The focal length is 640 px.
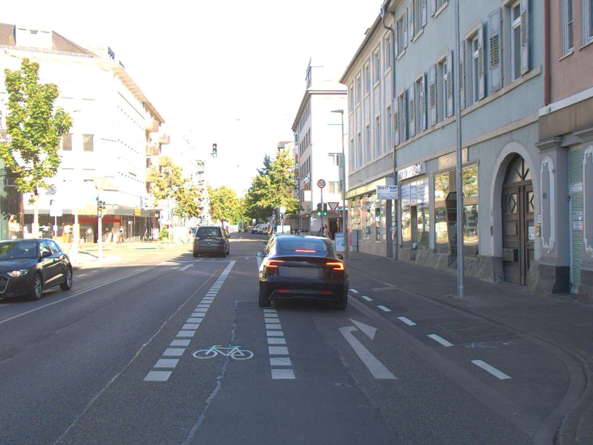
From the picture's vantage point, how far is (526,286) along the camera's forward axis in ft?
52.1

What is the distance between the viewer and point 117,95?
61.4m

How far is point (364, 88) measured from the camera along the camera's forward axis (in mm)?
37611

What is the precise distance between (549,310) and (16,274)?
1130 centimetres

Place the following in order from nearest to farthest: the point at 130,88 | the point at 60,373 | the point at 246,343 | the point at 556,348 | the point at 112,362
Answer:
the point at 60,373, the point at 112,362, the point at 556,348, the point at 246,343, the point at 130,88

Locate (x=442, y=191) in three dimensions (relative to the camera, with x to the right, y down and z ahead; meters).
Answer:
(5.34, -1.09, 23.59)

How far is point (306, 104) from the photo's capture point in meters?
77.4

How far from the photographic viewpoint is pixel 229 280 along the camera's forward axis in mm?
20723

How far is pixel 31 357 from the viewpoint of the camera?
792cm

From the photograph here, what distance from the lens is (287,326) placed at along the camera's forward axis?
35.2ft

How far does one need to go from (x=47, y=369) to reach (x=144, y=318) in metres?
4.15

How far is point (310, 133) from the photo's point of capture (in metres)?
73.9

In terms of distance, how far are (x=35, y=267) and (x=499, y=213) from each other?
12.1 meters

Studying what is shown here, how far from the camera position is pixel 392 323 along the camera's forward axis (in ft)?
37.1

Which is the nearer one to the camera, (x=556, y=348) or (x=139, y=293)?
(x=556, y=348)

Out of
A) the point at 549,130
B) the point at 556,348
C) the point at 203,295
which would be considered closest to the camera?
the point at 556,348

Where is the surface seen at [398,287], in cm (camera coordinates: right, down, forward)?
(278, 168, 1753)

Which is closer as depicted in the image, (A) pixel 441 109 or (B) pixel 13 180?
(A) pixel 441 109

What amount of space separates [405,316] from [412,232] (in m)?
15.3

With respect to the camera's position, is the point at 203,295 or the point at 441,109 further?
the point at 441,109

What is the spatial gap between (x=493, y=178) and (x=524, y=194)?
5.31 feet

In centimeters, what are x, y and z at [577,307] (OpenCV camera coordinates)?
(500, 144, 1148)

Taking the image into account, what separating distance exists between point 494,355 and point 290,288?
4.90 metres
